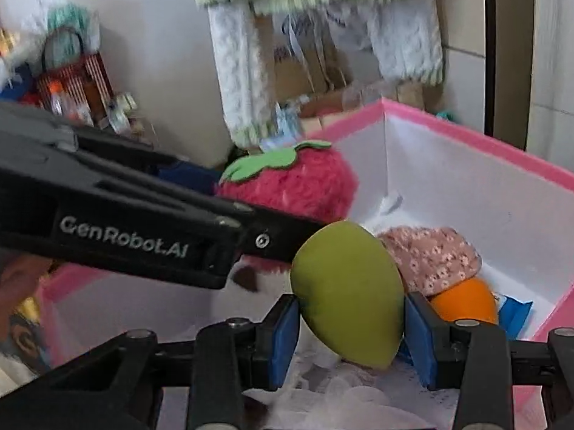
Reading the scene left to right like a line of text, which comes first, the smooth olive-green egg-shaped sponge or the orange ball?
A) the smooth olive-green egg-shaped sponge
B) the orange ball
A)

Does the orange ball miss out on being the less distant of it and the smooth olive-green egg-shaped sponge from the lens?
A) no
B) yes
B)

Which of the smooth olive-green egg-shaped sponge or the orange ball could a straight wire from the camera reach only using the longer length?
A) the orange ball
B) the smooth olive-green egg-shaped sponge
A)

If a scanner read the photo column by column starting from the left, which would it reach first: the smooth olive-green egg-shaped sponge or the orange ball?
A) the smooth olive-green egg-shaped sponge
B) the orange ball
A)

